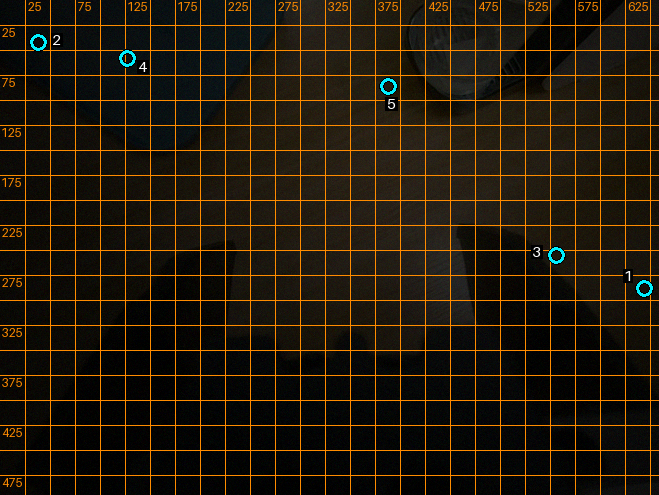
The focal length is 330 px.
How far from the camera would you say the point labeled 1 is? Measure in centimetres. Around 25.0 cm.
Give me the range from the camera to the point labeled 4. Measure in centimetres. Around 26.1 cm.
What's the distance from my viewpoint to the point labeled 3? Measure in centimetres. Around 25.2 cm.
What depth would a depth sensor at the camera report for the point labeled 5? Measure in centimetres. Around 26.6 cm.
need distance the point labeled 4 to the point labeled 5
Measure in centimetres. Around 20.1 cm.
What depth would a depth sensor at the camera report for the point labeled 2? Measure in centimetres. Around 26.0 cm.
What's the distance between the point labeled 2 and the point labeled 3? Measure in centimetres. Around 43.7 cm.
